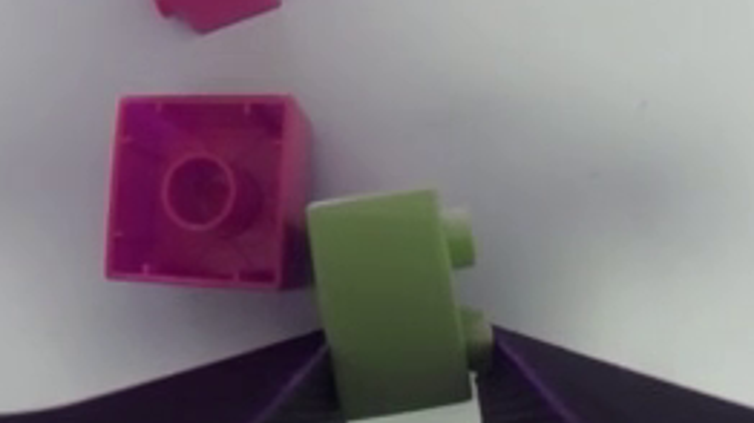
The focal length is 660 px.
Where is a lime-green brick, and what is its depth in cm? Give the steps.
Pixel: (387, 246)
Edges: (381, 196), (422, 408)
Size in pixels = √((422 - 381)² + (408 - 196)²) = 216 px
Actual size ≈ 3.2 cm
Distance = focal length · actual size / size in pixels = 660 · 3.2 / 216 = 9.8 cm
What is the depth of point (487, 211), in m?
0.124
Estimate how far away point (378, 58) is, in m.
0.129
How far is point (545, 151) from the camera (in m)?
0.126
